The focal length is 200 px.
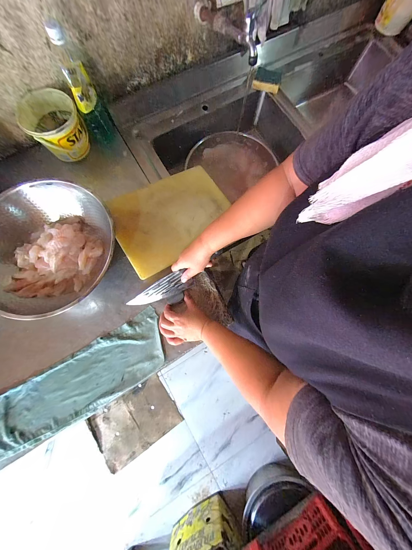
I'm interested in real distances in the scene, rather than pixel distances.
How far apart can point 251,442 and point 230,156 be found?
1.567m

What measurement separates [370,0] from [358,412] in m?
1.515

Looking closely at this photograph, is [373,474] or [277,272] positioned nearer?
[373,474]

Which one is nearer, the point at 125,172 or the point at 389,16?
the point at 125,172

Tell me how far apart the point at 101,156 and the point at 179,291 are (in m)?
0.516

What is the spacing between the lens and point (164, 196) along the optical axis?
0.595 m

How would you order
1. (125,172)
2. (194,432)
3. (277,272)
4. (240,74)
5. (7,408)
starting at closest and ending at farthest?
1. (277,272)
2. (7,408)
3. (125,172)
4. (240,74)
5. (194,432)

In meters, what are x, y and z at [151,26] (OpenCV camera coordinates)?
(-0.154, -0.706, 0.563)

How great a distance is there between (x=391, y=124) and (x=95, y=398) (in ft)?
2.335

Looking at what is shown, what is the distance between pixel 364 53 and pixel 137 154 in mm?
1169

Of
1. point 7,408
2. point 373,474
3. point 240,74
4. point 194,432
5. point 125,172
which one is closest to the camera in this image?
point 373,474

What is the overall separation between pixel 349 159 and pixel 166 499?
1.724m

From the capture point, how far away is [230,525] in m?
0.983

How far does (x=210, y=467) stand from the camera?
117.3 cm

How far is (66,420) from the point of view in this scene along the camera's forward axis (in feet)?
1.622

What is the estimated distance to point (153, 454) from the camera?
1.177m

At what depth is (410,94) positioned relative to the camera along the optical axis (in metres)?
0.156

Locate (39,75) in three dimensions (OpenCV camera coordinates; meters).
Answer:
(-0.444, -0.531, 0.527)

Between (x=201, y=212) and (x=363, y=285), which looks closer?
(x=363, y=285)

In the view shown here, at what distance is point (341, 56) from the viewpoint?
889 mm

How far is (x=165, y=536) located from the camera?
1.099 metres

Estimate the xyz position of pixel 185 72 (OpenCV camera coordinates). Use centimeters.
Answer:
(-7.2, -72.0, 70.3)

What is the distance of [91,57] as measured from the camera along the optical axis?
1.798 feet
